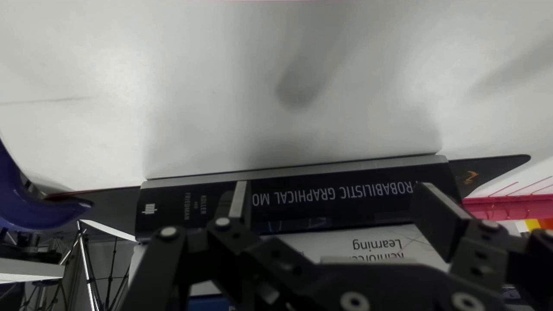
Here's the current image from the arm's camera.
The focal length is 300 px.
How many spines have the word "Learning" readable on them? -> One spine has the word "Learning" readable on it.
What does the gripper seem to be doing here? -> It seems to be reaching toward some books, perhaps to pick one up or put one in place.
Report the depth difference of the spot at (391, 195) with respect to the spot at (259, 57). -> 3.8 in.
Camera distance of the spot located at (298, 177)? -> 8.9 in.
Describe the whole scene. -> A black gripper at the bottom of the photo is in front of a few books, whose spine text appears upside down. One book has a black spine with white lettering, and another next to it is white. A plain pale surface fills the upper part, with a dark purple object at the left edge and a pinkish-red item at the right.
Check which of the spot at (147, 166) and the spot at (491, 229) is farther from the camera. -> The spot at (147, 166).
